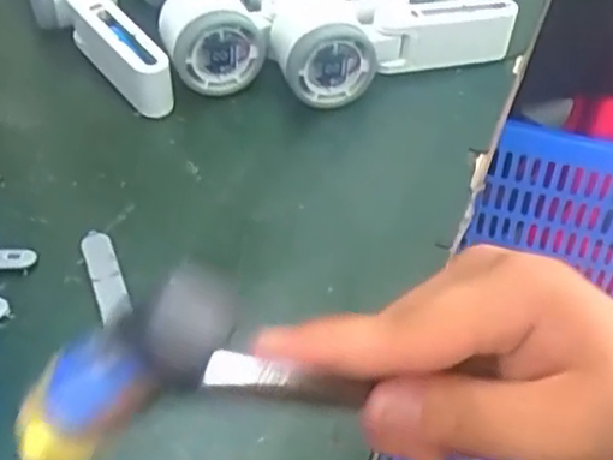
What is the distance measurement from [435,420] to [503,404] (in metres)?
0.02

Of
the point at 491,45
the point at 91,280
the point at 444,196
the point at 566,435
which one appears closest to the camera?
the point at 566,435

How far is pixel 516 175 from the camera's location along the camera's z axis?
3.554 ft

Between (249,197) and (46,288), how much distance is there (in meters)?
0.12

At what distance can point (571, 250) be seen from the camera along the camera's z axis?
3.755ft

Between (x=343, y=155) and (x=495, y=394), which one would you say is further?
(x=343, y=155)

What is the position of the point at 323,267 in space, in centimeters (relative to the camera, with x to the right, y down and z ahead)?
(0.9, 2.0, 41.9)

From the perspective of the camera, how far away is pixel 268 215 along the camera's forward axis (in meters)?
0.44

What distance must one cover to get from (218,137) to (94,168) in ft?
0.25

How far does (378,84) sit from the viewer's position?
20.85 inches

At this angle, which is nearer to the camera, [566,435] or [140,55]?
[566,435]

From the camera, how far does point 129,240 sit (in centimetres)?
44.0

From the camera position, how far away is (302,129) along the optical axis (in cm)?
50.0

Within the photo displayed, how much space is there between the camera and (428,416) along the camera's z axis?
254mm

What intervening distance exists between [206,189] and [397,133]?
5.04 inches

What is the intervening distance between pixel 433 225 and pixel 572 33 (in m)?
0.62

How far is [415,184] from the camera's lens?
0.48 m

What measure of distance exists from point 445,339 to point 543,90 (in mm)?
891

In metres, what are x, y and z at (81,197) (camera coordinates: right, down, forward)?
(-0.128, -0.019, 0.465)

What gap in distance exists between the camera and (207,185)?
1.547ft

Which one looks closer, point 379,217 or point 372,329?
point 372,329

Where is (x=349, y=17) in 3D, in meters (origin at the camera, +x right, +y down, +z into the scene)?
(0.028, -0.138, 0.517)

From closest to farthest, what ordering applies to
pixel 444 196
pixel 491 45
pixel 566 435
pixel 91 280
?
pixel 566 435
pixel 91 280
pixel 444 196
pixel 491 45
